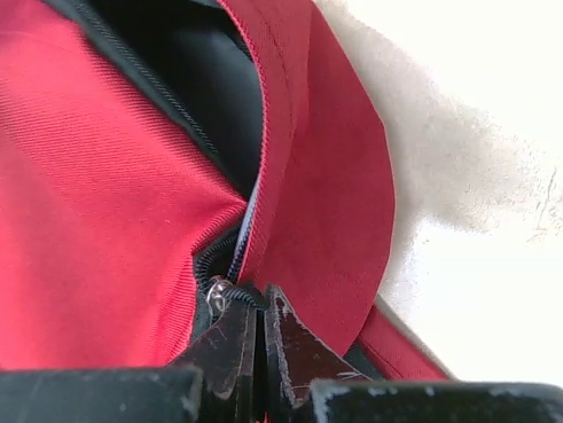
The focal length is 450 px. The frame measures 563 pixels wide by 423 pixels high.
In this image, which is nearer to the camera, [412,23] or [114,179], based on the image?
[114,179]

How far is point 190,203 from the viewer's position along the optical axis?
17.2cm

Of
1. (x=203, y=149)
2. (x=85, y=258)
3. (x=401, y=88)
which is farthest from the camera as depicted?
(x=401, y=88)

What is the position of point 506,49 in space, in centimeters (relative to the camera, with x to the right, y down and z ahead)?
(10.0, -7.2, 20.7)

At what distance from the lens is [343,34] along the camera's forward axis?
240 mm

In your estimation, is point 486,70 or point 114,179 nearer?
point 114,179

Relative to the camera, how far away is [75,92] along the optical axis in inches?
6.91

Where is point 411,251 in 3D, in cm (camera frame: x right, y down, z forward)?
(6.9, 2.2, 24.3)

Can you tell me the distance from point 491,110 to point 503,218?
2.01 inches

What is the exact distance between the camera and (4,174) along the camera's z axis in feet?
0.641

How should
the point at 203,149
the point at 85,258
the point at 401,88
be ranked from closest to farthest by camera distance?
1. the point at 203,149
2. the point at 85,258
3. the point at 401,88

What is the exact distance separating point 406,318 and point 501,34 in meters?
0.147

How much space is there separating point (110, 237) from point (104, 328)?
0.045 meters

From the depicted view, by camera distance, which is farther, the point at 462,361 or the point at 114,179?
the point at 462,361

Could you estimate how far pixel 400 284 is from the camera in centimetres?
24.9

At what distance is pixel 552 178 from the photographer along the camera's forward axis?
20.6cm

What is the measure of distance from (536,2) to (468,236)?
106mm

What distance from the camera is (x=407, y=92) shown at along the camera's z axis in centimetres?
23.0

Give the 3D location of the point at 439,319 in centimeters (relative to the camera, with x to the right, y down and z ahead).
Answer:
(8.5, 5.8, 24.2)

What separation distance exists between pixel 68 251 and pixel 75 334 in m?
0.042

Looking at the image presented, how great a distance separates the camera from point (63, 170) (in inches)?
7.30

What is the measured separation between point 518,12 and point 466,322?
0.148m

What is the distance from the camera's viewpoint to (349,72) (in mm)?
226
